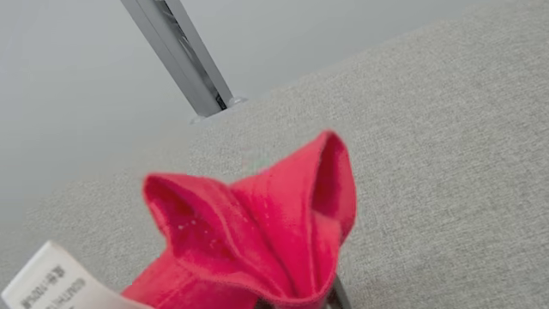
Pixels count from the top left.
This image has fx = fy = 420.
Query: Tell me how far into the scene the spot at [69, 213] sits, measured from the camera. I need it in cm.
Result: 35.5 centimetres
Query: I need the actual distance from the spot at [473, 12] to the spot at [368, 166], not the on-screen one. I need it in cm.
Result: 19.7 centimetres
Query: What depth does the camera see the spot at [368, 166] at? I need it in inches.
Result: 9.6 inches
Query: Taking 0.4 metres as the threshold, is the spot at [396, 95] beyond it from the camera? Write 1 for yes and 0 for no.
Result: 0
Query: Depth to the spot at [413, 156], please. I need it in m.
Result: 0.236 metres
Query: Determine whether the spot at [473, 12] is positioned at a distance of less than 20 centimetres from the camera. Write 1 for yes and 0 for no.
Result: 0
